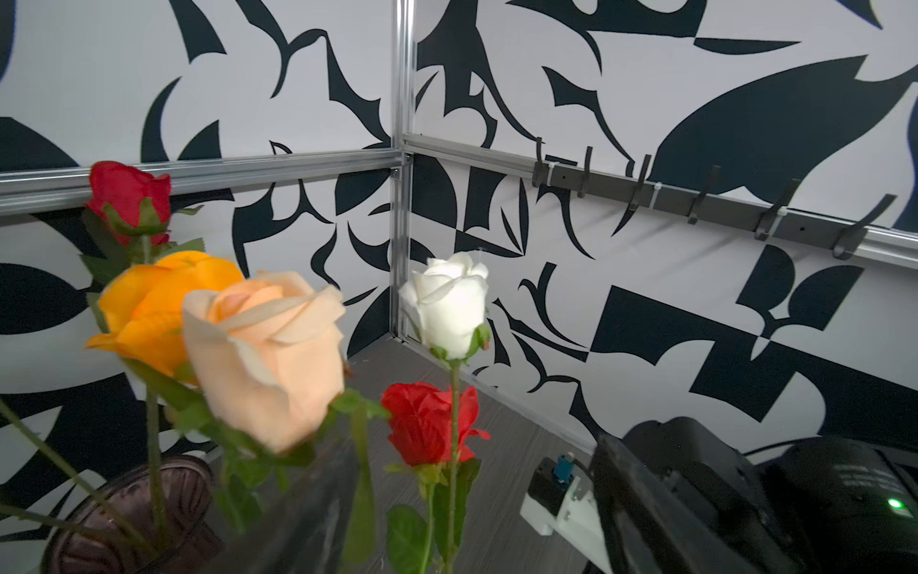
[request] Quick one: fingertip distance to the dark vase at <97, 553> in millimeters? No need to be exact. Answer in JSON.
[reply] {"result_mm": 364}
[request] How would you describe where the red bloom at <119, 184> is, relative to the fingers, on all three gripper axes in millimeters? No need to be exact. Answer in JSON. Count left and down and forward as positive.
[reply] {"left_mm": 299, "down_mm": -30, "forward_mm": 216}
